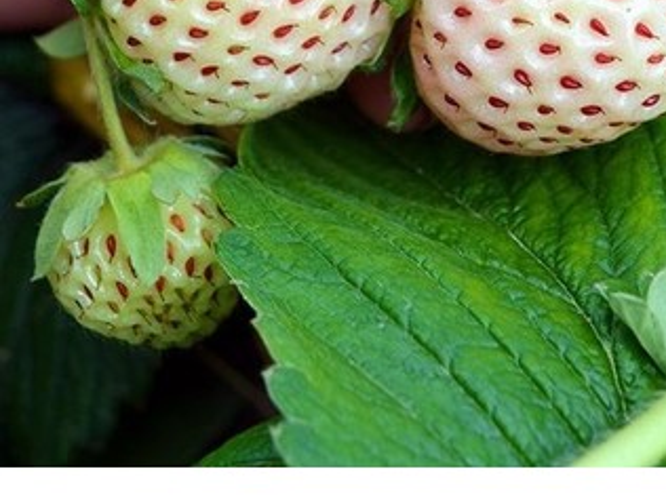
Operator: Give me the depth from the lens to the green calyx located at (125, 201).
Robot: Roughly 26.1 centimetres.
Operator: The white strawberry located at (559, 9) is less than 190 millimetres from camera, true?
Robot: no
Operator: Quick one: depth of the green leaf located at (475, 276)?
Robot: I'd estimate 26.3 centimetres.
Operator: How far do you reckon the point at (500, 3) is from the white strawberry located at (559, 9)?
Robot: roughly 0.6 centimetres
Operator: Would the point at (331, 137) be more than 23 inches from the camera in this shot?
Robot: no
